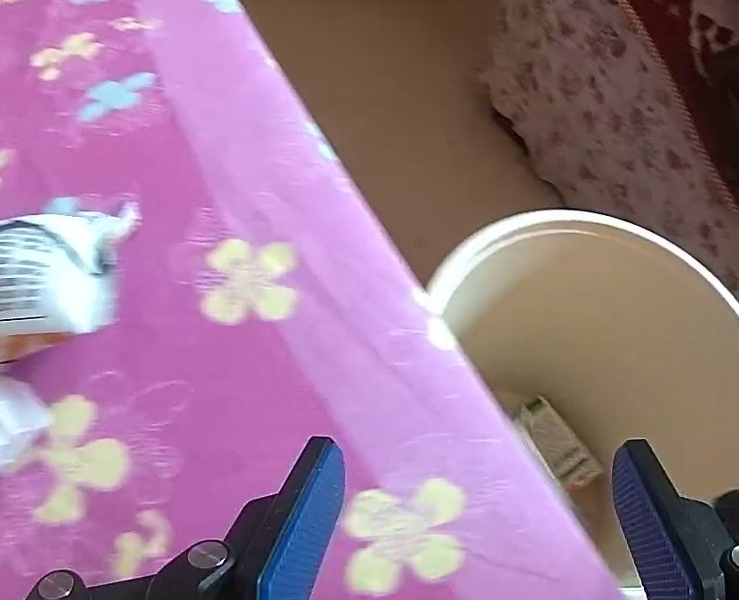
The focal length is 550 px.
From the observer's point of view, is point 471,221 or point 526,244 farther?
point 471,221

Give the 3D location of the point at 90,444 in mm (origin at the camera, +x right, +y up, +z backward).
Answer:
(-96, -46, -163)

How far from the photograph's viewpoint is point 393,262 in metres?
0.218

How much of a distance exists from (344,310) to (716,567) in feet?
0.511

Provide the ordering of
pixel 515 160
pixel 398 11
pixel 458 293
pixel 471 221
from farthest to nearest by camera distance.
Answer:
pixel 398 11, pixel 515 160, pixel 471 221, pixel 458 293

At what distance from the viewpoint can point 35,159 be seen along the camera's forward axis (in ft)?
0.746

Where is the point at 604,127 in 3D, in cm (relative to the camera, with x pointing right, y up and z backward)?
(32.2, 24.9, -69.6)

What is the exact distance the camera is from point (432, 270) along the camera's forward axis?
0.779 metres

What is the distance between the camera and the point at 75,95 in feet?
0.836

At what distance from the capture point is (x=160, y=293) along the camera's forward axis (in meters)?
0.196

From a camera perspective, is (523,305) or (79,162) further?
(523,305)

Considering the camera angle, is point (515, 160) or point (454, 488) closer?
point (454, 488)

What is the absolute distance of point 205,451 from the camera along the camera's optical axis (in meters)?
0.167

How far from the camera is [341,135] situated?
915 millimetres

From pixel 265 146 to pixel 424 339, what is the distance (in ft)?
0.390

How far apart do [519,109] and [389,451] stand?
2.750 feet

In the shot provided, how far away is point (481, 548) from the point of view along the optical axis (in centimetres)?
15.8

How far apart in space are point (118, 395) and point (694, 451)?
1.344 ft

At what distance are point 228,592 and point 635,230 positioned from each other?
36.8 cm

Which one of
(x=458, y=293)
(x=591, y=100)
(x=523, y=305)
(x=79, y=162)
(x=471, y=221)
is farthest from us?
(x=471, y=221)

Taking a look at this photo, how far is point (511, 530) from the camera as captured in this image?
0.163 metres

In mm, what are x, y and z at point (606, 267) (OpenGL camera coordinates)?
(176, 26, -381)

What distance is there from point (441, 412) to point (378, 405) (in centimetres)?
2.2
